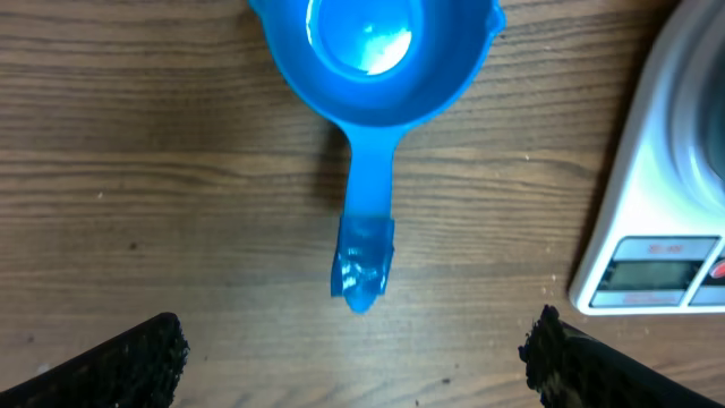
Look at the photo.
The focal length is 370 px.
Q: Tell me the gap between the fingertips and the bright blue bowl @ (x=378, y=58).
a. 0.50 m
b. 0.26 m
c. 0.07 m
d. 0.14 m
A: d. 0.14 m
Q: I need to know whether the scale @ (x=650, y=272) is less than 0.1 m from the hand's fingertips.
a. Yes
b. No
A: b. No
